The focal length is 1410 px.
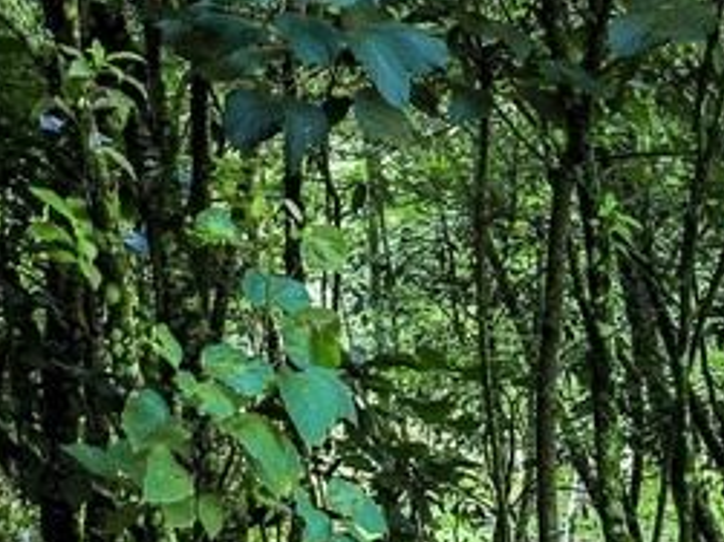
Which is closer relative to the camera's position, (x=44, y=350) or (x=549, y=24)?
(x=549, y=24)

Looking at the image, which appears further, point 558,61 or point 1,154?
point 1,154

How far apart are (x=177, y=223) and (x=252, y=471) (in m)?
0.70

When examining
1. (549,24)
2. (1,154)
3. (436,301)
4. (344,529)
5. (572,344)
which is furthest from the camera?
(436,301)

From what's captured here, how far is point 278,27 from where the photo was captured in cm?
214

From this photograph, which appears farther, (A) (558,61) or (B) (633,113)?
(B) (633,113)

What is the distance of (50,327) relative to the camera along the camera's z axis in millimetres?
3959

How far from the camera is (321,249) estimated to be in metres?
2.44

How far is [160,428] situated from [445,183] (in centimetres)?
395

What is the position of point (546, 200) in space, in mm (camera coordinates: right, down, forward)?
(832, -320, 6352)

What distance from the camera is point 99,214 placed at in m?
2.55

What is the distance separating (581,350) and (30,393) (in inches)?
105

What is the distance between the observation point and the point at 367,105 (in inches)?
93.5

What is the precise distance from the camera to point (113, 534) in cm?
261

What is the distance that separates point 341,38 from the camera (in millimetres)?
2149

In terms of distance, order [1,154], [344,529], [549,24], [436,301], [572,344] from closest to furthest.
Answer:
[344,529] < [549,24] < [1,154] < [572,344] < [436,301]

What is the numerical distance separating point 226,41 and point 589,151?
3.54ft

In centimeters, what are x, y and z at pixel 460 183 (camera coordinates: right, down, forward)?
(40, -36, 577)

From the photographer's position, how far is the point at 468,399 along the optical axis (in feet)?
25.6

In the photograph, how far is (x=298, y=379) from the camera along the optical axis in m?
2.19

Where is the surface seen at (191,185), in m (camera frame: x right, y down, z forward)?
(-0.36, -0.18, 3.08)

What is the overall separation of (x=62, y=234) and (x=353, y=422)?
5.01ft

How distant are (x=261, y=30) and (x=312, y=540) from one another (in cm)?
80
